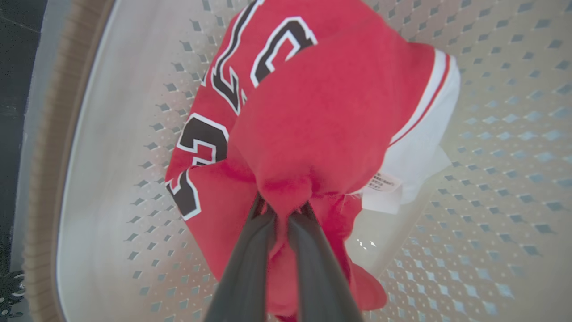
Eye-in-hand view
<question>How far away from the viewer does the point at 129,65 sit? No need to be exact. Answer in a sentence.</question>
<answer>The point at 129,65 lies at roughly 11 centimeters from the camera.</answer>
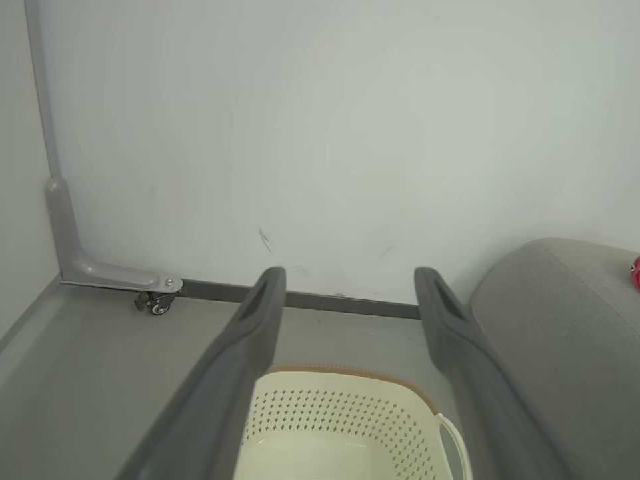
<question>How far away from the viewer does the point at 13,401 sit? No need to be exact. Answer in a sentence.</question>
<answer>The point at 13,401 lies at roughly 47 centimeters from the camera.</answer>
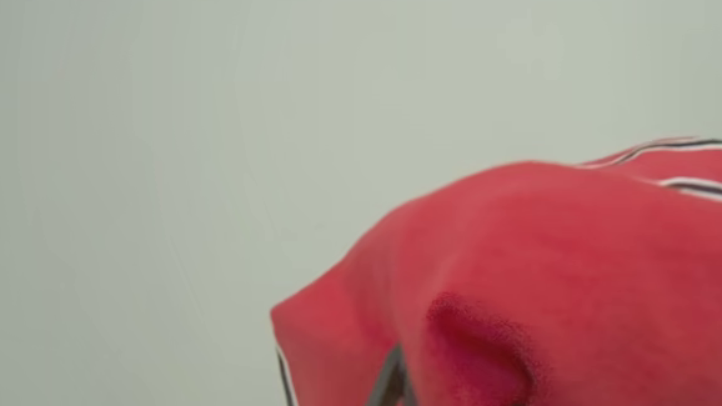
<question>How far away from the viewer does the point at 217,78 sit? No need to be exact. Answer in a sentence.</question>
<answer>The point at 217,78 lies at roughly 50 centimeters from the camera.</answer>
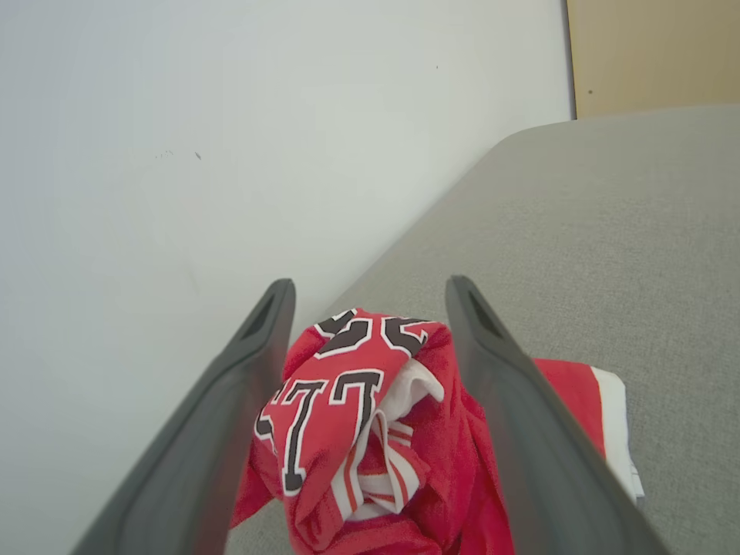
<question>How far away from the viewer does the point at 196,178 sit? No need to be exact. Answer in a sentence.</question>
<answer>The point at 196,178 lies at roughly 38 centimeters from the camera.</answer>
